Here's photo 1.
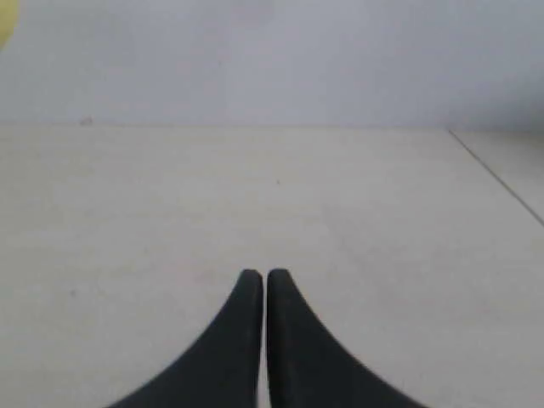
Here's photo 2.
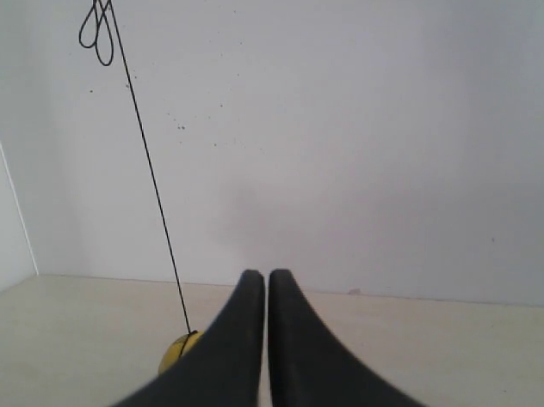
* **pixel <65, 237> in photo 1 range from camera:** 42.0 cm
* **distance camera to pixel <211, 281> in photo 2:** 84.1 cm
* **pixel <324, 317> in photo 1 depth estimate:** 34.5 cm
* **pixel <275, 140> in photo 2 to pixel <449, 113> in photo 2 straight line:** 25.5 cm
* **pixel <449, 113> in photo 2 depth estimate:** 55.8 cm
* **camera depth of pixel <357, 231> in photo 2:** 67.3 cm
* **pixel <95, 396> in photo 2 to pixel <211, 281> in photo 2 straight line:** 30.9 cm
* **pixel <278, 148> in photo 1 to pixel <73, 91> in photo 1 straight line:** 31.5 cm
